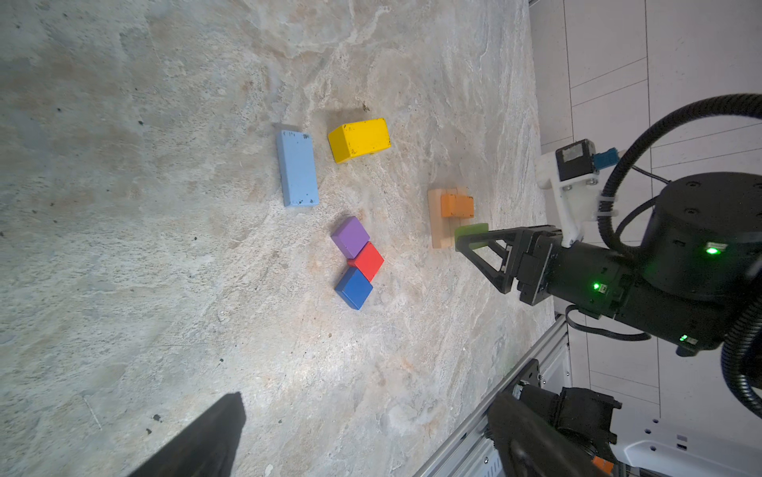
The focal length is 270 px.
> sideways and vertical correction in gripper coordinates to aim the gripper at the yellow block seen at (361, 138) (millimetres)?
The in-plane displacement from the gripper axis to the yellow block seen at (361, 138) amounts to 3 millimetres left and 66 millimetres up.
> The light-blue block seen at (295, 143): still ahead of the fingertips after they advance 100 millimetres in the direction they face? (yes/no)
yes
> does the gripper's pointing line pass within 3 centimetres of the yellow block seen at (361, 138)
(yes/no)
no
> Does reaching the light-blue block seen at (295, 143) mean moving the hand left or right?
Confirmed: left.
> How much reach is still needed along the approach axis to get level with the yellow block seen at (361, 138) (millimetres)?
I'd say 221 millimetres.
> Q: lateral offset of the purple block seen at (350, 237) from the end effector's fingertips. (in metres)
My estimate is 0.014 metres left.
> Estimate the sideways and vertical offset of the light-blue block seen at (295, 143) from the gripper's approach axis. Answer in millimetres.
It's 61 millimetres left and 64 millimetres up in the gripper's frame.
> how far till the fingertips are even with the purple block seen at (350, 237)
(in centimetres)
About 18.8 centimetres.
